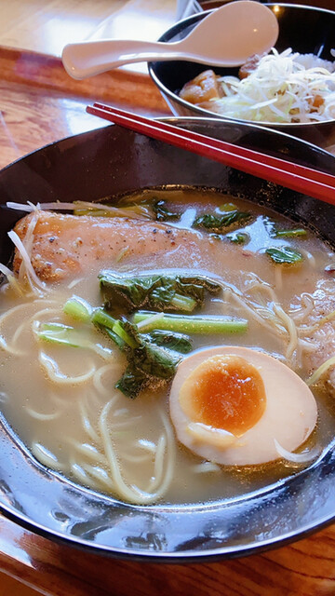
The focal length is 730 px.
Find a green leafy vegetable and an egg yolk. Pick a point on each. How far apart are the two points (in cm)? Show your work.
Green leafy vegetable: pixel (154, 291), depth ~ 33.5 cm
Egg yolk: pixel (224, 394), depth ~ 28.9 cm
Difference across the image ~ 5.0 cm
Depth difference = 33.5 - 28.9 = 4.6 cm
Total distance = sqrt(difference across the image**2 + depth difference**2) = sqrt(5.0**2 + 4.6**2) = 6.8 cm
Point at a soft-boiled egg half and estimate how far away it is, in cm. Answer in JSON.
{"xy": [240, 405], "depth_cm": 28.6}
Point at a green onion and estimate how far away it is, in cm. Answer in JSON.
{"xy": [194, 323], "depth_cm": 32.5}
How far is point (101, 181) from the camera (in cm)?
38.0
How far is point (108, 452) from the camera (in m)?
0.288
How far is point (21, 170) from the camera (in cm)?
35.3
